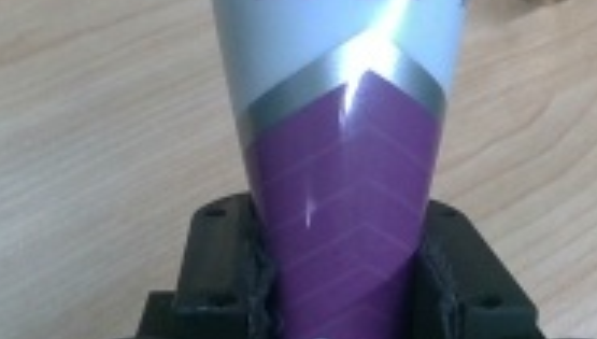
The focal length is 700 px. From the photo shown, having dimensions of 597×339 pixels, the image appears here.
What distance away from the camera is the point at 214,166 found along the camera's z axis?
0.21m

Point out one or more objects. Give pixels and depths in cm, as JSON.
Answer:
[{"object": "toothpaste tube", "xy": [333, 137], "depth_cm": 8.4}]

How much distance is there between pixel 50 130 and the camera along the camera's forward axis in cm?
20.7

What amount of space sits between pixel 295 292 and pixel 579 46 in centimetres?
18.9

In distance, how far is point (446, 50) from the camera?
0.09 m

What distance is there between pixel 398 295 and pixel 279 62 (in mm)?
33

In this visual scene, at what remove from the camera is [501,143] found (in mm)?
226

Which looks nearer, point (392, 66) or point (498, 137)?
point (392, 66)

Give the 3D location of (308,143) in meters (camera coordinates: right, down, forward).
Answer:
(0.001, -0.003, 0.085)

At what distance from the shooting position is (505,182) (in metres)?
0.22

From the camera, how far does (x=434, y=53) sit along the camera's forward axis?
0.09 meters

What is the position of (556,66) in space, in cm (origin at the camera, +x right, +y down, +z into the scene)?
(8.4, -3.3, 23.8)

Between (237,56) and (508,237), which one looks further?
(508,237)

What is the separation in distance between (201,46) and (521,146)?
105 mm

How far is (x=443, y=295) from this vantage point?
0.08 meters

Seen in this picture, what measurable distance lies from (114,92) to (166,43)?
23 millimetres

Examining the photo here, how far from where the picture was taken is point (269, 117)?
8.6cm
